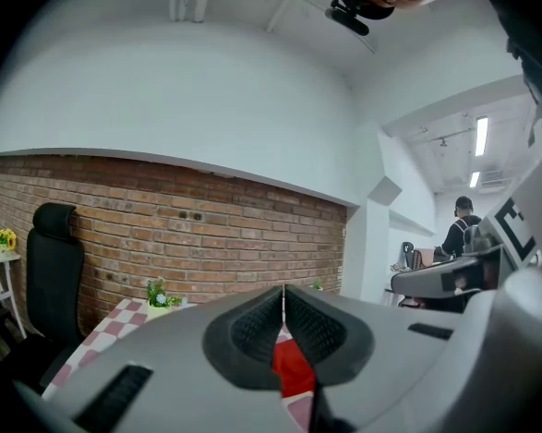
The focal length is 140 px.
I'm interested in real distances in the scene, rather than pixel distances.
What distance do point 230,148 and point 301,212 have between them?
0.57 meters

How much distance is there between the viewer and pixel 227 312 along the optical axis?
0.215ft

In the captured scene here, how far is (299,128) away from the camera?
769mm

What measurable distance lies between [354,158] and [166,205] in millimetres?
1315

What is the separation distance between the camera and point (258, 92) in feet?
2.20

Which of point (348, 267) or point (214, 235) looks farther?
point (348, 267)

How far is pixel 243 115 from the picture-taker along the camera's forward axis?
2.066 ft

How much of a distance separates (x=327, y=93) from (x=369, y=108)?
1.493 ft

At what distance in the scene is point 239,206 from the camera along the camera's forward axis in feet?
2.43

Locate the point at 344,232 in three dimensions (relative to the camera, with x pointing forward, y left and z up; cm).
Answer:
(105.9, -61.2, -13.1)

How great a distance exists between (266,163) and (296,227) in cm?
43.4

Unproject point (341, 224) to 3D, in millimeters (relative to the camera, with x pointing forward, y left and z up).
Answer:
(1044, -567, -67)

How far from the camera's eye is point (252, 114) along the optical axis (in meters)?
0.65

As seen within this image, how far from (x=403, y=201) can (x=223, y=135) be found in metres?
2.09

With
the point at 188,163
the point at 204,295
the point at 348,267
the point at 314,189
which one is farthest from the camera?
the point at 348,267

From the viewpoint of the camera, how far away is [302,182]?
2.438 ft

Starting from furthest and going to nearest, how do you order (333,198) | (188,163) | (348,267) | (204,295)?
(348,267), (333,198), (204,295), (188,163)

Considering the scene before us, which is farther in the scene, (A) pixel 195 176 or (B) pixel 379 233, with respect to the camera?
(B) pixel 379 233

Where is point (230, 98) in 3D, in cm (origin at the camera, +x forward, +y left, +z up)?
(60.6, 22.6, 63.0)

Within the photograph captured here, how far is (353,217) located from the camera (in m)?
1.01

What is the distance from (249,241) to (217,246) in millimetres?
171

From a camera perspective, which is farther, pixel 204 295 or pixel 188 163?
pixel 204 295

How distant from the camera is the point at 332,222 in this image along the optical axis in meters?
1.01
